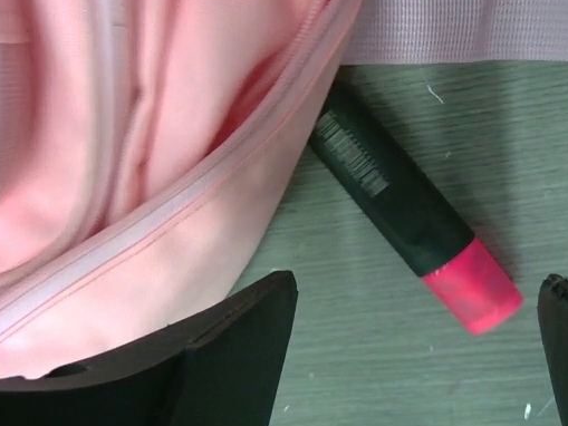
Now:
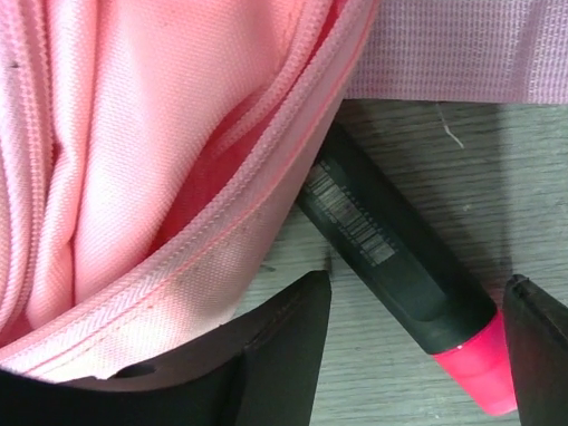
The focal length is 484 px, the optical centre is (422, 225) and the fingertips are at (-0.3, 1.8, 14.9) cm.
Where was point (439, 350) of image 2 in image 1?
[427, 271]
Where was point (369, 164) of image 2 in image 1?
[371, 118]
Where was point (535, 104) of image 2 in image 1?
[495, 62]
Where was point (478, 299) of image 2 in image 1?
[458, 227]
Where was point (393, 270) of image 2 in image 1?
[387, 200]
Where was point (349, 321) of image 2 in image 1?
[354, 256]
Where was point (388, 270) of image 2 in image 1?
[383, 200]
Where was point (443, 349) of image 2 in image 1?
[430, 270]
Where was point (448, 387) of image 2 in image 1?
[441, 319]
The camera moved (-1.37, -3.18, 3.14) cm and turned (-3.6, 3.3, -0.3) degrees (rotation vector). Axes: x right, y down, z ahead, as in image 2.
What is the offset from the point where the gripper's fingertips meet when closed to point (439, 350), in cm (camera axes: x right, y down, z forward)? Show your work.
Same point in image 1: (427, 271)
Lens distortion: small
Without the rotation = (427, 271) rotated by (3.6, -3.3, 0.3) degrees = (399, 240)
Parallax in y = 240 - 350 = -110 px
Pixels from centre = 240 - 225 = 15 px
Depth = (focal length * move down - pixels from centre * move ahead) / parallax = (484 * (-3.18) - 15 * 3.14) / (-110) = (-1539.12 - 47.1) / (-110) = -1586.22 / (-110) = 14.4 cm
Right of the camera = (x - centre x) * depth / focal length = (439 - 422) * 14.4 / 484 = 0.5 cm
Down from the camera = (y - centre y) * depth / focal length = (350 - 225) * 14.4 / 484 = 3.7 cm
From the fingertips = (right, down, depth) - fingertips = (0.5, 3.7, 14.4) - (-0.3, 1.8, 14.9) = (0.8, 1.9, -0.5) cm
Between the fingers? yes
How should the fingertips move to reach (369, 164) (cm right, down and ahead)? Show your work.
Same point in image 1: (371, 118)
Lens distortion: small
Without the rotation = (371, 118) rotated by (3.6, -3.3, 0.3) degrees = (342, 84)
Parallax in y = 84 - 164 = -80 px
Pixels from centre = 84 - 225 = -141 px
Depth = (focal length * move down - pixels from centre * move ahead) / parallax = (484 * (-3.18) - (-141) * 3.14) / (-80) = (-1539.12 - (-442.74)) / (-80) = -1096.38 / (-80) = 13.7 cm
Right of the camera = (x - centre x) * depth / focal length = (369 - 422) * 13.7 / 484 = -1.5 cm
Down from the camera = (y - centre y) * depth / focal length = (164 - 225) * 13.7 / 484 = -1.7 cm
From the fingertips = (right, down, depth) - fingertips = (-1.5, -1.7, 13.7) - (-0.3, 1.8, 14.9) = (-1.2, -3.5, -1.2) cm
Between the fingers? no
